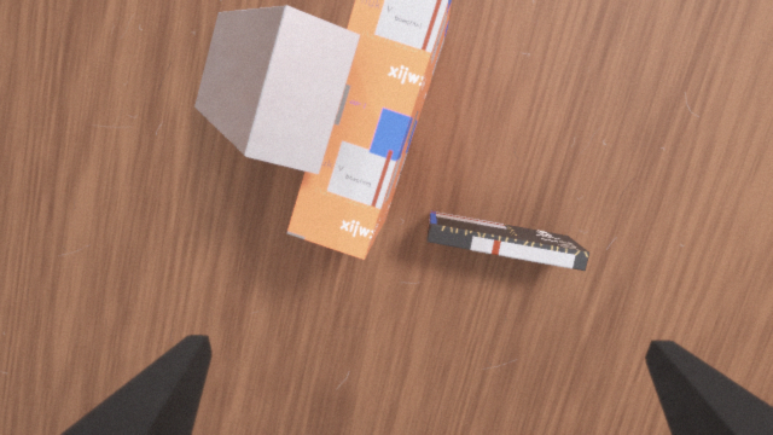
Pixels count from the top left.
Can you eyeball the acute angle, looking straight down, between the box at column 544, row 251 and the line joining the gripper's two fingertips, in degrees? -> 9
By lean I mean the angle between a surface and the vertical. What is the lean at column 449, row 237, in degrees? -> 90
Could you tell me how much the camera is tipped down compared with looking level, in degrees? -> 80
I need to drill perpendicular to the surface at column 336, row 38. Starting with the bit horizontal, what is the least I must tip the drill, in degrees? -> 58
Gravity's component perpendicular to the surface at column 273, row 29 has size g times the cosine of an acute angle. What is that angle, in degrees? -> 57
